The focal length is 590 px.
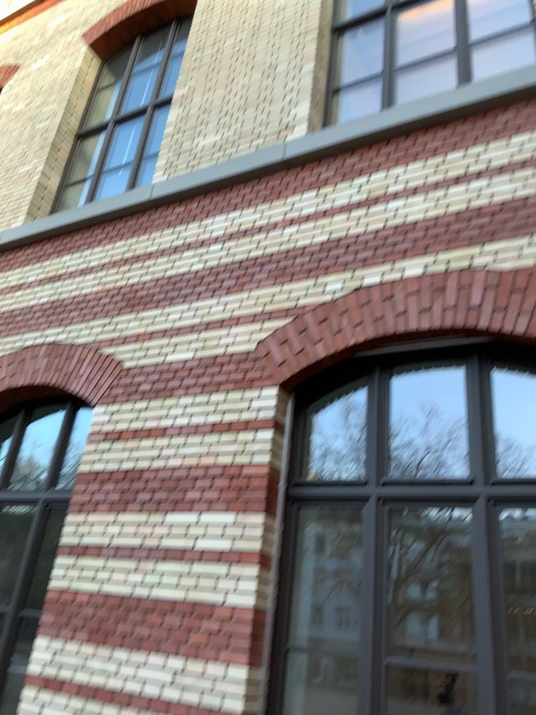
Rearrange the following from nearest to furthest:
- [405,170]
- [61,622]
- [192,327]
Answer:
[61,622] < [405,170] < [192,327]

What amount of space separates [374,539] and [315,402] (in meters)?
1.01

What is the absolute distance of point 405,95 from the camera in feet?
15.1

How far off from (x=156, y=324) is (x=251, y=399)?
117cm

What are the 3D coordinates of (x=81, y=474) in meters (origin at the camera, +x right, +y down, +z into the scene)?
(-1.28, 0.86, 4.08)

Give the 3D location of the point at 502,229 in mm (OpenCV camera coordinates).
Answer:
(1350, -694, 3400)

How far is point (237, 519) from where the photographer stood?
3.41 meters

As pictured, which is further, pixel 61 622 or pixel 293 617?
pixel 61 622

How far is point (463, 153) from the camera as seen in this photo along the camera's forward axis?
3.82 meters

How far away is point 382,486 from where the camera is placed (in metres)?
3.27

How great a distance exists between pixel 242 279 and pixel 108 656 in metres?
2.53

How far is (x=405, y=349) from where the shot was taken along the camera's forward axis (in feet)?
11.7

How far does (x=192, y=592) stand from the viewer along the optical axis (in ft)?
10.9

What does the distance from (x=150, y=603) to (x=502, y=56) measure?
441cm

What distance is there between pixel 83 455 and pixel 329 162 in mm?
2732

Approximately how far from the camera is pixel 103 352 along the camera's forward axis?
4.64 meters

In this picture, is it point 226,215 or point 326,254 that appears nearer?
point 326,254

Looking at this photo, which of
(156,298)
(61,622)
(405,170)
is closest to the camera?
(61,622)

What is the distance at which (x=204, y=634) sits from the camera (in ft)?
10.5

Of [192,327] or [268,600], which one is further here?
[192,327]

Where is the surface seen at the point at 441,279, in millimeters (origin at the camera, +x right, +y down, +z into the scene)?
(1020, -415, 3475)

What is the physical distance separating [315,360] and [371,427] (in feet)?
1.74

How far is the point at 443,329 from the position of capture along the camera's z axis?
134 inches
